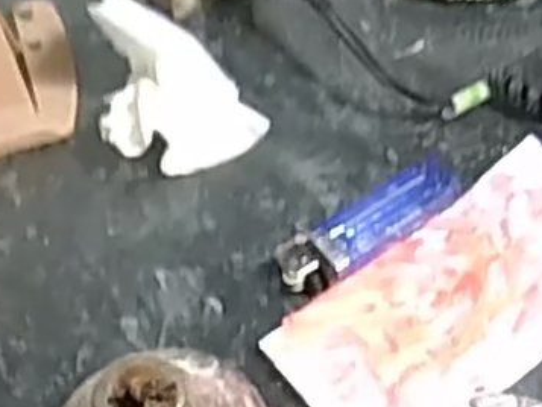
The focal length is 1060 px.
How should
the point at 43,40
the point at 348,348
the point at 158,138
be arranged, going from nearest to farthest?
the point at 348,348
the point at 158,138
the point at 43,40

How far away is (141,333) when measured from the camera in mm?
420

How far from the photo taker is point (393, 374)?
1.298ft

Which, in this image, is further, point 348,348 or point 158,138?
point 158,138

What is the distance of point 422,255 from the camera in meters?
0.422

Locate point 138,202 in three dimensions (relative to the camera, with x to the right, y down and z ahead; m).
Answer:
(-0.056, 0.000, 0.457)

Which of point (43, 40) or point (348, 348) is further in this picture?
point (43, 40)

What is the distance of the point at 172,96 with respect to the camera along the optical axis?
0.451m

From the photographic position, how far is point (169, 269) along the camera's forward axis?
0.433 m

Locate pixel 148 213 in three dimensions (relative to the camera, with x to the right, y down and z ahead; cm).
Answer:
(-5.1, 0.4, 45.2)

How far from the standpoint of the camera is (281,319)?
1.364ft

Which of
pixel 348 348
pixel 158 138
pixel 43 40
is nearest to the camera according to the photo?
pixel 348 348

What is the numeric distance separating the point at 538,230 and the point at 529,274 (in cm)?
2.0

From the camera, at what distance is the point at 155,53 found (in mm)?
451

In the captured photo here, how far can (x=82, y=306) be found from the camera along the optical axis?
1.408ft

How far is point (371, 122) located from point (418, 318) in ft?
0.333

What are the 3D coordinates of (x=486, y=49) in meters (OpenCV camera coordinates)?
(0.099, -0.071, 0.487)

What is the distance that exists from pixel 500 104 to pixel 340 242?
9.8 centimetres

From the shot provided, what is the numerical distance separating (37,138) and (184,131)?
6.8 cm

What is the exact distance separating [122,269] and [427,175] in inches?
5.12

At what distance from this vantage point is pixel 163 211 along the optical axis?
0.453 meters
